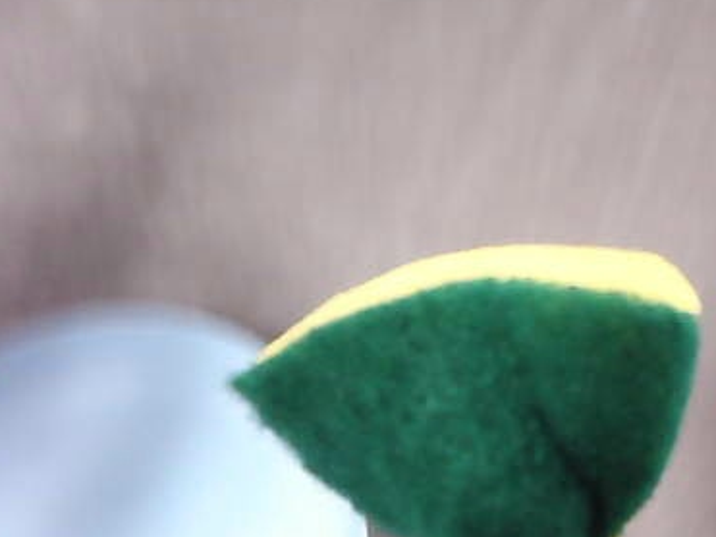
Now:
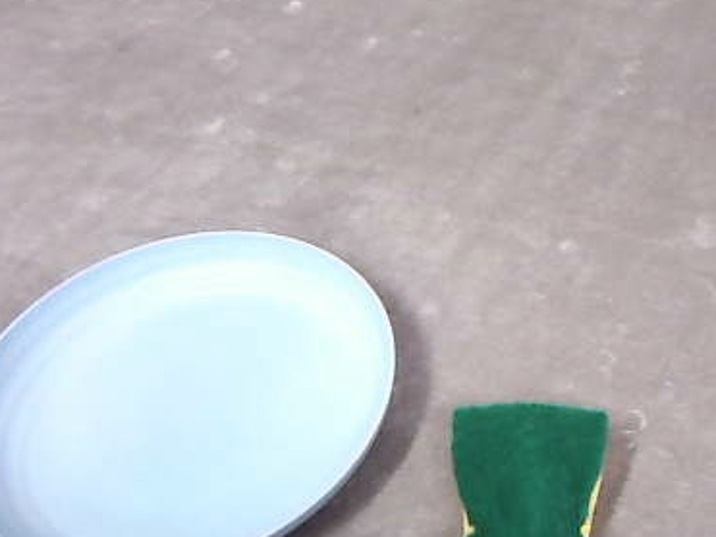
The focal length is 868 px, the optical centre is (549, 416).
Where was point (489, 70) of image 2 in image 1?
out of view
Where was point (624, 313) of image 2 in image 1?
hidden
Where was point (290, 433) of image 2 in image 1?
out of view
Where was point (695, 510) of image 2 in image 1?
out of view
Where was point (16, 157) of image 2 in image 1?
out of view
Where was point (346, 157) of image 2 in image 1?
[268, 144]
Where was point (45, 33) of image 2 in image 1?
out of view
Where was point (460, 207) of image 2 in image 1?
[435, 222]
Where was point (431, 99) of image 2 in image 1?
[376, 38]
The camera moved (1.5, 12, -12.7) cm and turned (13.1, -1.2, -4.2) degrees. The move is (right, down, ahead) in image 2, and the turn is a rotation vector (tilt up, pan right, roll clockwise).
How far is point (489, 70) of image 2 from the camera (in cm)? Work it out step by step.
Same point in image 1: out of view, so can't triangulate
Depth by eye: about 57.1 cm
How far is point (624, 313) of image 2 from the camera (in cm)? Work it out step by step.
Same point in image 1: hidden, so can't triangulate
Depth by eye: about 44.4 cm
